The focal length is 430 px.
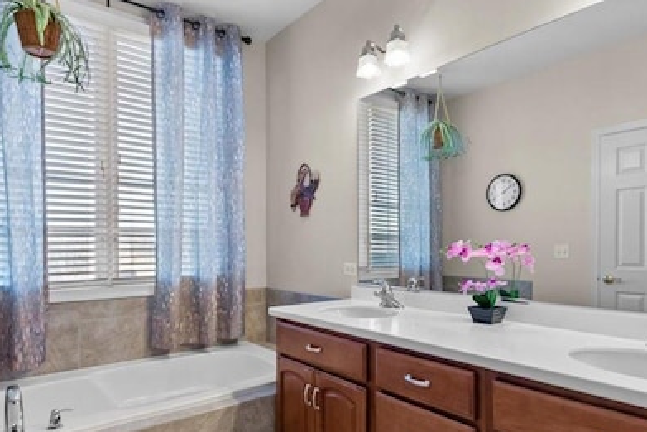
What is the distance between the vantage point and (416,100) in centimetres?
220

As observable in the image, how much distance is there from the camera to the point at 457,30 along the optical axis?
79.2 inches

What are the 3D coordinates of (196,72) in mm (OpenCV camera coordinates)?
(-817, -909, 2860)

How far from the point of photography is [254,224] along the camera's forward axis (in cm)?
321

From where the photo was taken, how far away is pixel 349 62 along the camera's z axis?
8.55 feet

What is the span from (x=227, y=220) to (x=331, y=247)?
0.75 meters

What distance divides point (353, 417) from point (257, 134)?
2.23 metres

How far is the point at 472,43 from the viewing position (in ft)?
6.35

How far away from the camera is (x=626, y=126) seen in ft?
4.66

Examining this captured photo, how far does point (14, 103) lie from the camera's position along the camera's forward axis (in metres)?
2.19

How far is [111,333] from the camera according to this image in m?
2.53

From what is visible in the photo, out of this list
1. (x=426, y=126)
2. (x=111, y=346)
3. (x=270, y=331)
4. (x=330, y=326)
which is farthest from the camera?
(x=270, y=331)

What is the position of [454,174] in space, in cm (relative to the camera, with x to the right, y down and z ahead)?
(59, -18, 197)

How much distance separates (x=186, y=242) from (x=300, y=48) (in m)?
1.49

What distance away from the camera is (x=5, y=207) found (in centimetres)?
215

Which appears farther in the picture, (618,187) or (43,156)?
(43,156)

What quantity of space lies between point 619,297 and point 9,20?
2.50 metres

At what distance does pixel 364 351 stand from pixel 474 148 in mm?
978

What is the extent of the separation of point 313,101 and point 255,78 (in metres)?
0.66

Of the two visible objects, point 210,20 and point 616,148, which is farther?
point 210,20

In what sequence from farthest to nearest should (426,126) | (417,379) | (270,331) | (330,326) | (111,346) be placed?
(270,331), (111,346), (426,126), (330,326), (417,379)

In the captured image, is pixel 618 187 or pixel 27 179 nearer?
pixel 618 187

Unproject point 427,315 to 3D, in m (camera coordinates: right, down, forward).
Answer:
(0.47, 0.45, 1.92)
